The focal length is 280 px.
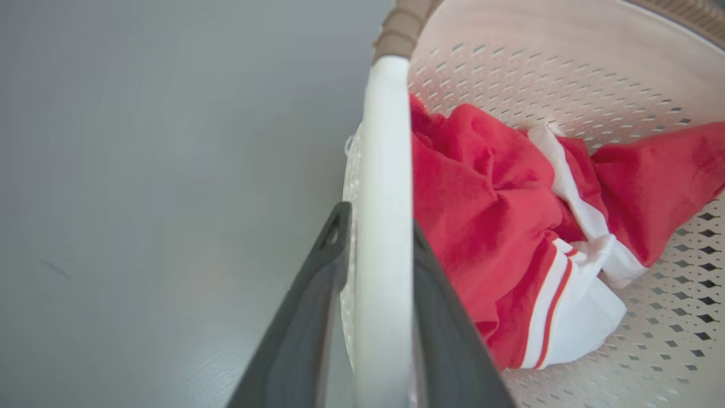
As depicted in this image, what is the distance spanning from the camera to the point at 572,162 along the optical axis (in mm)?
196

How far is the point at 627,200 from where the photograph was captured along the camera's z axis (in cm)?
18.5

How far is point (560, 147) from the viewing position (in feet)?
0.641

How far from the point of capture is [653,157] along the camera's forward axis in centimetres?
17.7

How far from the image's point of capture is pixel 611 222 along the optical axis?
0.635 feet

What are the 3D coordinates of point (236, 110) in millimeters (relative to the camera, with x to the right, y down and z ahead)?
(-102, -69, 224)

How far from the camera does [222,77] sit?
0.224 meters

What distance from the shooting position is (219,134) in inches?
8.68

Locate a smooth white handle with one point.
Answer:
(385, 226)

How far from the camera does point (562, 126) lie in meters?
0.201
